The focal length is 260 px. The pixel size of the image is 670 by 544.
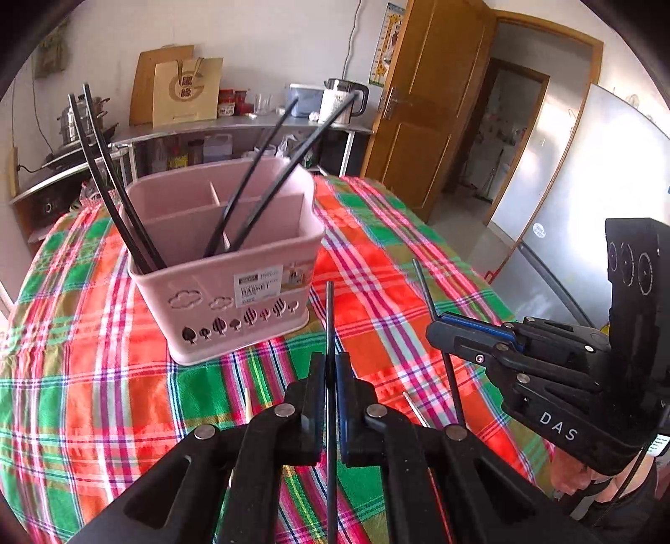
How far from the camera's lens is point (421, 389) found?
23.3 cm

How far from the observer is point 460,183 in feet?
9.624

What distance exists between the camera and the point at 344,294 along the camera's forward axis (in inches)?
11.74

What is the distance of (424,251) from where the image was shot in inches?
15.88

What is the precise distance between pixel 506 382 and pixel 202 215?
21.5 cm

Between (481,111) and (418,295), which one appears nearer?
(418,295)

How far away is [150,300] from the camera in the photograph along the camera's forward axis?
0.471 feet

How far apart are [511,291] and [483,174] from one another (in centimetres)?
311.4

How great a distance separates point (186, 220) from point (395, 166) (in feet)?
4.760

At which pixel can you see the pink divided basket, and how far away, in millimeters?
(226, 301), 183 millimeters

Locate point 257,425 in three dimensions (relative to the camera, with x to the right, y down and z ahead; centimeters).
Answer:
(-2.3, 4.2, 7.1)

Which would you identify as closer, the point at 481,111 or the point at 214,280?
the point at 214,280

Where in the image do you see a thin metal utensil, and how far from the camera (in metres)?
[413,407], 0.218 metres

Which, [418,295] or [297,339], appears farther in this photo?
[418,295]

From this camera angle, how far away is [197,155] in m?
1.090

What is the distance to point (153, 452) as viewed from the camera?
0.458 feet

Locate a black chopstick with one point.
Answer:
[329, 309]

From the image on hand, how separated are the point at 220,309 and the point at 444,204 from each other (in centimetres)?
291.9

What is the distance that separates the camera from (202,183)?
0.623 ft

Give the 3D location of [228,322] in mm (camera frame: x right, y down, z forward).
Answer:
(-87, 25, 202)

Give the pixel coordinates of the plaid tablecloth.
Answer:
(104, 397)
